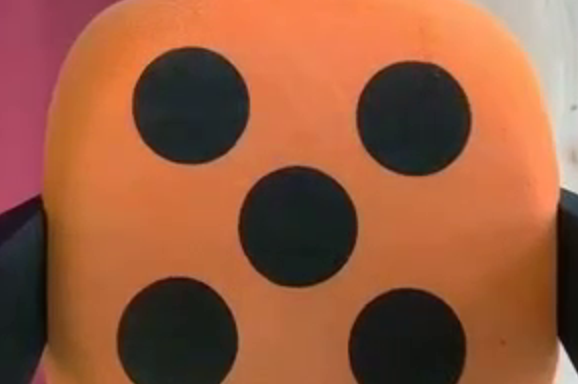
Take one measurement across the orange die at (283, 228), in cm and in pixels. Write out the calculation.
Real span ≈ 7.4 cm
Edge pixels: (51, 228), (553, 228)
Apparent span = 553 − 51 = 502 px
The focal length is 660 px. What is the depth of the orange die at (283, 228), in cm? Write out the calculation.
Depth = focal length × real span / apparent span = 660 × 7.4 / 502 = 9.7 cm
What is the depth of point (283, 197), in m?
0.095
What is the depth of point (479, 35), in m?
0.101
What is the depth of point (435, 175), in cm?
9.7
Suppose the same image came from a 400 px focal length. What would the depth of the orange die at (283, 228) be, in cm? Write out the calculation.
Depth = focal length × real span / apparent span = 400 × 7.4 / 502 = 5.9 cm
